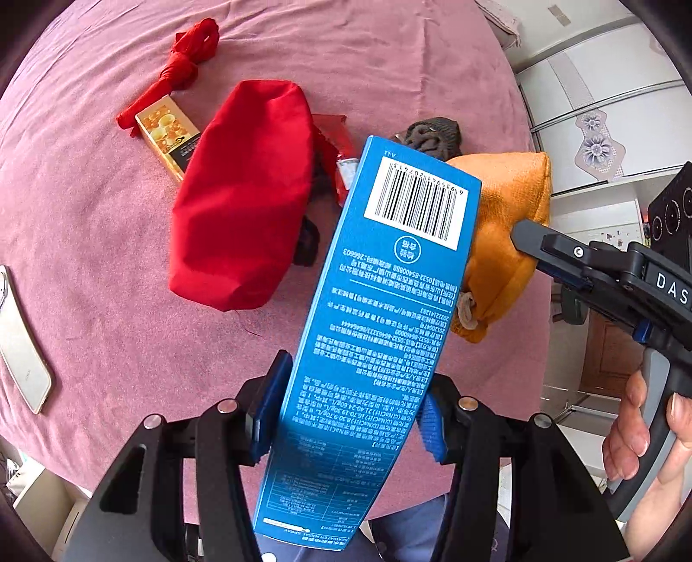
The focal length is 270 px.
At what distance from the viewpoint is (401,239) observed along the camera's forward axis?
8.1cm

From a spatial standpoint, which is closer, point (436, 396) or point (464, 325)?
point (436, 396)

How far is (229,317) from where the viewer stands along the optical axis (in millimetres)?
202

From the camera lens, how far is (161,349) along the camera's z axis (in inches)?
7.00

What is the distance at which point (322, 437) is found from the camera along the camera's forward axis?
0.08 m

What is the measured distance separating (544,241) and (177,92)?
0.34 m

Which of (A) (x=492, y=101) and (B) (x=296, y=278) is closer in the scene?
(B) (x=296, y=278)

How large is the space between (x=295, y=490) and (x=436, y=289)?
0.09 m

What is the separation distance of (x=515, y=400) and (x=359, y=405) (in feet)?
1.27

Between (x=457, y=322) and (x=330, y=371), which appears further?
(x=457, y=322)

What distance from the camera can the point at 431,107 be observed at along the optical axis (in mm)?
298

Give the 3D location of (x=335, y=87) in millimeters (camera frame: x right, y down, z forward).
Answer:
(-14, -235, 245)

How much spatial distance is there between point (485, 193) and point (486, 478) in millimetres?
139

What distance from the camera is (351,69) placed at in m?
0.26

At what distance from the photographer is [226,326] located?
20.1cm

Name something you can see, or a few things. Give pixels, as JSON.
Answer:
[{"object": "bed", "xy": [87, 216]}]

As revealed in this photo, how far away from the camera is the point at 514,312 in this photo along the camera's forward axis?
1.121 feet

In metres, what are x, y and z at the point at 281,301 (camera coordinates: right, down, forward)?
(-0.055, 0.011, 0.219)
